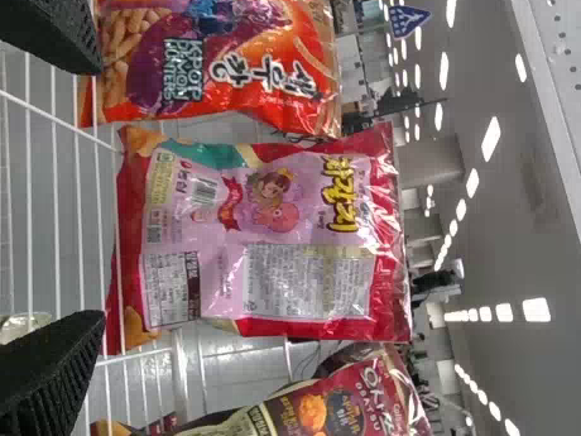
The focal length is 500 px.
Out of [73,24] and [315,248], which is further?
[315,248]

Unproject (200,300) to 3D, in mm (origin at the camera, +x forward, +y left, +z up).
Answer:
(371, 66, -60)

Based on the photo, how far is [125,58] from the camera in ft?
1.258

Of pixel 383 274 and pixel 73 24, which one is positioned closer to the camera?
pixel 73 24

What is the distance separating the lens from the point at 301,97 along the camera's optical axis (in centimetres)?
41.2

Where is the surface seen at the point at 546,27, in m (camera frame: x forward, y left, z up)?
(0.412, -0.219, 0.164)

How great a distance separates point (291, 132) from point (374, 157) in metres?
0.074

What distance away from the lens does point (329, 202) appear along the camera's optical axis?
37.6 centimetres

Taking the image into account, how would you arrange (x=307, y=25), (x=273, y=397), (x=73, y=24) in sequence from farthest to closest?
(x=307, y=25)
(x=273, y=397)
(x=73, y=24)

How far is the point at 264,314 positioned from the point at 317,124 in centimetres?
16.3

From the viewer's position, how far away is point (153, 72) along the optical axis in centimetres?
38.2

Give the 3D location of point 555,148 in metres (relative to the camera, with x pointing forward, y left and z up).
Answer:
(0.396, -0.215, 0.056)

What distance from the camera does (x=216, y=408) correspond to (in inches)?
16.49

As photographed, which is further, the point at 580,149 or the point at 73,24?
the point at 580,149

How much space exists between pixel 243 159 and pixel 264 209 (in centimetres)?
6.2

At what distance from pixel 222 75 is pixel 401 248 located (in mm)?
198

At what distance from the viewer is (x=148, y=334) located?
0.367 m

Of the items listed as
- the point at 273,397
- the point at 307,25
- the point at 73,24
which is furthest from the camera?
the point at 307,25

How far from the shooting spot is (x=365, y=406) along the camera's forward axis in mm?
380

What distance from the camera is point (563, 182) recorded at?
0.391 meters

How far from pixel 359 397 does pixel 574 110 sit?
28.8 cm

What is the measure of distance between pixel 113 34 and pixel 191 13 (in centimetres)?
6.4

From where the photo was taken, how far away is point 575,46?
40.4 centimetres
